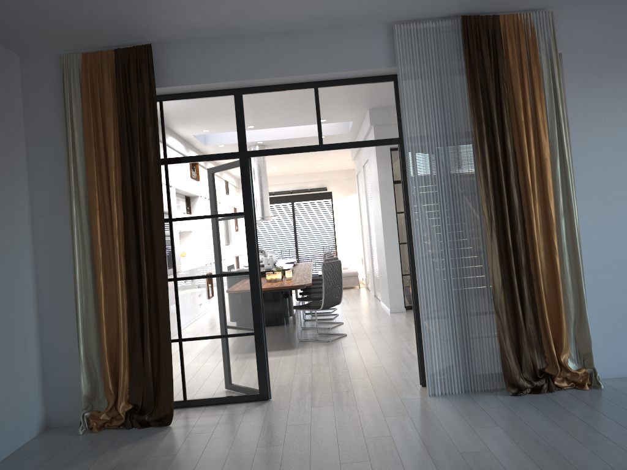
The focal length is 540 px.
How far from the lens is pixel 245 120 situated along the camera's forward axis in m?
4.71

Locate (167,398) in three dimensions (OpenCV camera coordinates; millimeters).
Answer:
(-1128, 1375, 4193)

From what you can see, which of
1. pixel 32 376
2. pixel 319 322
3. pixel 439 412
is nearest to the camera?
pixel 439 412

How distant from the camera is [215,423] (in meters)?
4.18

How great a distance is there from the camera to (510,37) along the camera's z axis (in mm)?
4429

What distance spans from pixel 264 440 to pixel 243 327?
114cm

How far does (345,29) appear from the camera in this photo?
451 centimetres

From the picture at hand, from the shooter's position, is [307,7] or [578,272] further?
[578,272]

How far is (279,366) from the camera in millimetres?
5844

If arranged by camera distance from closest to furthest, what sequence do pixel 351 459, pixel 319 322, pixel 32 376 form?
pixel 351 459 → pixel 32 376 → pixel 319 322

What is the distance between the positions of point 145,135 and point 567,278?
359 cm

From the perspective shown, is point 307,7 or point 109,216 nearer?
point 307,7

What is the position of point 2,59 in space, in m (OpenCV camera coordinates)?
(-2.44, -1.26, 4.25)

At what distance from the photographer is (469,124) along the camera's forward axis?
14.5 ft

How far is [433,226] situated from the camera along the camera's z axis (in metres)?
4.41

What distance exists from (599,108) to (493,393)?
8.15 feet

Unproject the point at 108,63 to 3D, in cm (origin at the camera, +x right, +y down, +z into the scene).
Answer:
(-168, -129, 445)

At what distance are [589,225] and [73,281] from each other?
4.27 meters

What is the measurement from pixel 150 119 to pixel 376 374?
308 centimetres

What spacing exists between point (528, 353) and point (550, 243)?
88cm

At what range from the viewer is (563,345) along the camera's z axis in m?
4.25

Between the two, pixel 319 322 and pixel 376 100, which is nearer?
pixel 376 100

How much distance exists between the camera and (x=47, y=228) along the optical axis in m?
4.47
